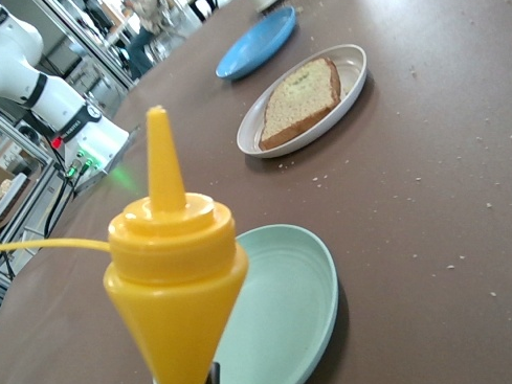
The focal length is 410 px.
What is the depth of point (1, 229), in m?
1.727
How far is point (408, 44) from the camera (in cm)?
48.7
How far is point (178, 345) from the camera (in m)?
0.117
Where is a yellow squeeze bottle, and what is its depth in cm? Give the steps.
Location: (174, 276)
Edges: (104, 281), (229, 312)
Span in pixels = √((229 - 104)² + (312 - 281)²) = 129 px
Physical span ≈ 3.7 cm
Distance = focal length · physical span / span in pixels = 410 · 3.7 / 129 = 11.8 cm
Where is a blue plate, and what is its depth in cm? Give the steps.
Location: (248, 59)
Edges: (219, 77), (295, 14)
Span in pixels = √((295 - 219)² + (77 - 14)²) = 99 px
Physical span ≈ 18.6 cm
Distance = focal length · physical span / span in pixels = 410 · 18.6 / 99 = 77.0 cm
